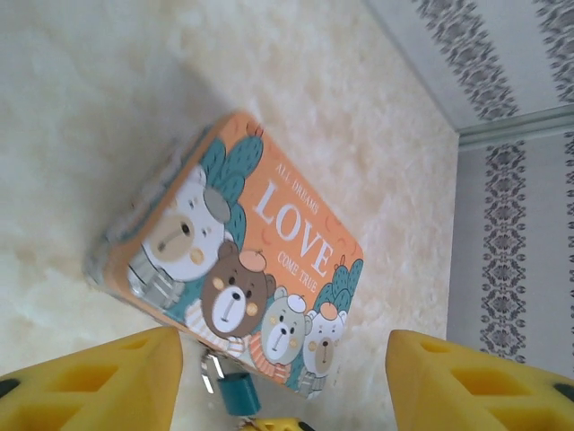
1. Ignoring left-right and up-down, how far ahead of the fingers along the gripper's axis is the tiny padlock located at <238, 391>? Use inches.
~3.3 inches
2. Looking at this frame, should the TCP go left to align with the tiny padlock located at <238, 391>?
yes
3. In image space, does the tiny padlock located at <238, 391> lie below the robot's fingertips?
yes
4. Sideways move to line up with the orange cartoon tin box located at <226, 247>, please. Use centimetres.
3.3 centimetres left
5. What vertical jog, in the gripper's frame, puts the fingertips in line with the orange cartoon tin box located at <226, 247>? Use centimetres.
3.2 centimetres down
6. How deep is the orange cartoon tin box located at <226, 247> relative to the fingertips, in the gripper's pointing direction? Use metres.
~0.105 metres
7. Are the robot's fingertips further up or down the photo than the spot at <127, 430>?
up
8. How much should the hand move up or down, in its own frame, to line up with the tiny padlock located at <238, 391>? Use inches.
5.0 inches down
